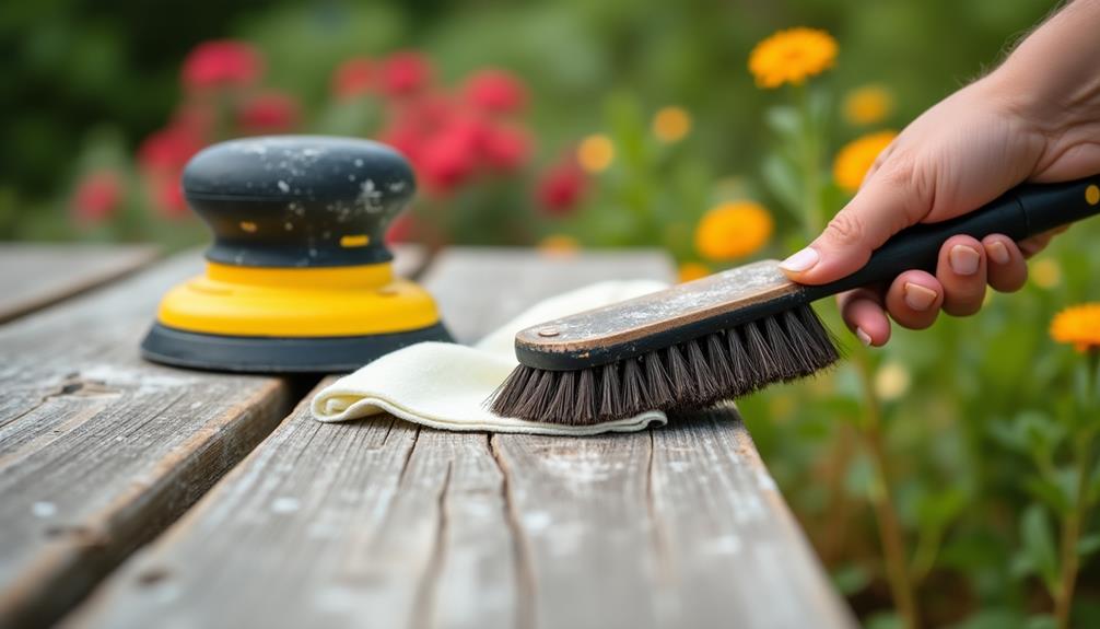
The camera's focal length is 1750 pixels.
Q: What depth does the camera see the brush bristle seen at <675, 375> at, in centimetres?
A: 77.0 cm.
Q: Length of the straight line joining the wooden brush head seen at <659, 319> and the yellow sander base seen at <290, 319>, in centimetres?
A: 20.7 cm.
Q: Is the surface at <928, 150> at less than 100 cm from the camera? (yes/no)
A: Yes.
